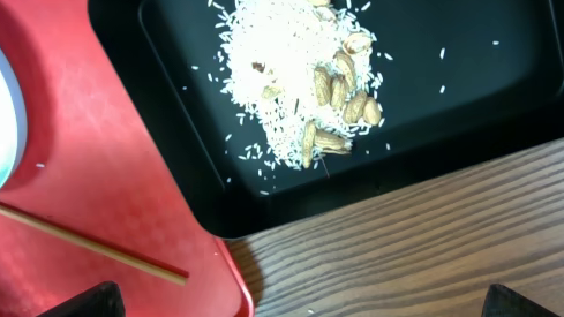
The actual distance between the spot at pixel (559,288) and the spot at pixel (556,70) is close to 16.9 centimetres.
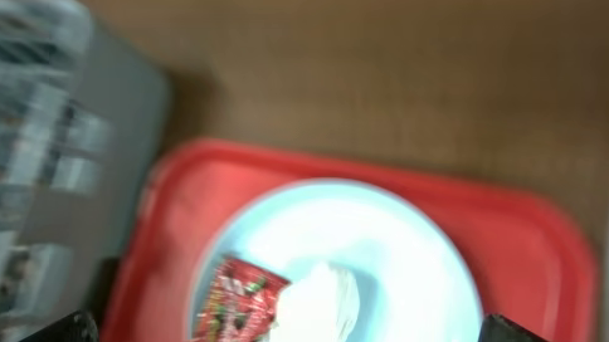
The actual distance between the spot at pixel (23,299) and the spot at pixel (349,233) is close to 21.3 centimetres.
